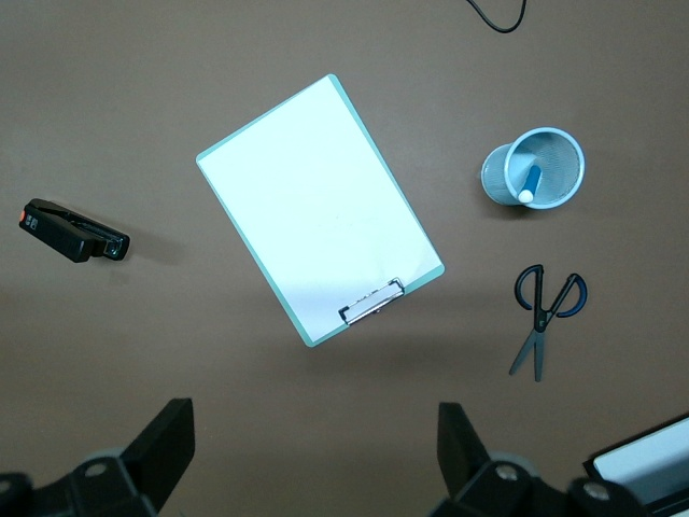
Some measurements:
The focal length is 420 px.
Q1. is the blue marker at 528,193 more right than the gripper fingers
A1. yes

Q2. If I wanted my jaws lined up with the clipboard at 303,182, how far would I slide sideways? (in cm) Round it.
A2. 4 centimeters left

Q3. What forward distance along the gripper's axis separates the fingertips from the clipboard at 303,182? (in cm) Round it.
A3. 42 centimeters

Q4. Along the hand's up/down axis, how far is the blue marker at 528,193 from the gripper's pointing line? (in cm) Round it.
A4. 10 centimeters up

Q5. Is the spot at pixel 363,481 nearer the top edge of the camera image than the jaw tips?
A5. no

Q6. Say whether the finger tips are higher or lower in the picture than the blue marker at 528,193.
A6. lower

